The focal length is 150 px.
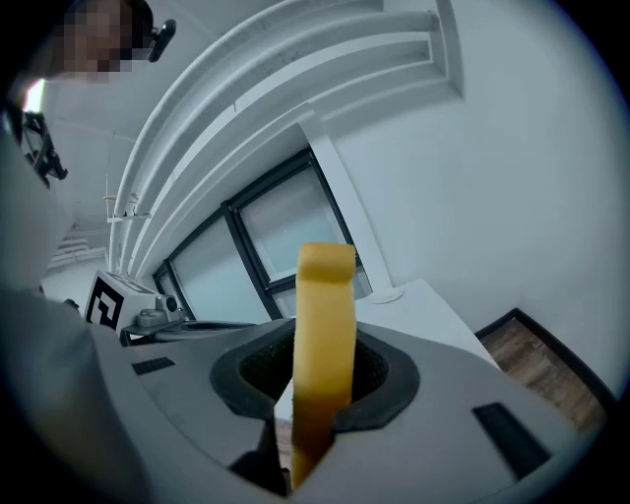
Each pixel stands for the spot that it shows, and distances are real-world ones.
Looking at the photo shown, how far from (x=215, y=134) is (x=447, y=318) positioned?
57.10 inches

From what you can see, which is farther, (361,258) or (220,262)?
(220,262)

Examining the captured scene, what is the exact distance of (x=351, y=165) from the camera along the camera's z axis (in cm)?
67.6

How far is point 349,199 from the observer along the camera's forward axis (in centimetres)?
68.9

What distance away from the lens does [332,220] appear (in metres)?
1.06

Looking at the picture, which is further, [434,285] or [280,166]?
[280,166]

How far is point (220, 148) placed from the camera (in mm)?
822

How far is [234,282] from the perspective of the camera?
1.43 meters

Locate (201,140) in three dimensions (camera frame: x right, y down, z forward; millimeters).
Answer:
(-725, -689, 667)

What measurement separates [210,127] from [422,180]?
1.21m

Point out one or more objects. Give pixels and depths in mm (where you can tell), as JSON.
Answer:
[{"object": "bread", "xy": [326, 325]}, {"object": "plate", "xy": [385, 295], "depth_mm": 658}]

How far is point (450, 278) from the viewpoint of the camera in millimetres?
630

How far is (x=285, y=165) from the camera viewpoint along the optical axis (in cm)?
98.6

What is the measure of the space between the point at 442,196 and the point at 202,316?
9.590ft

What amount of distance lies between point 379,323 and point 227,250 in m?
1.45

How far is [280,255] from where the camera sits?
4.036 ft

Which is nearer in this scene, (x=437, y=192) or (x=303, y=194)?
(x=437, y=192)

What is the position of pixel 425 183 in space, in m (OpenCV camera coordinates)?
(0.531, -0.321, 0.593)
